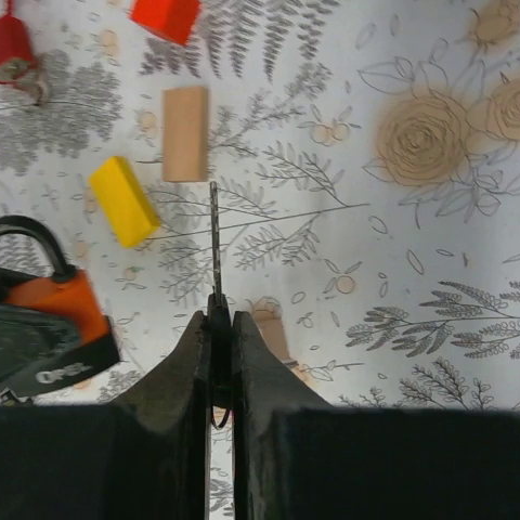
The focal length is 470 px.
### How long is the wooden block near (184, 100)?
5.0 centimeters

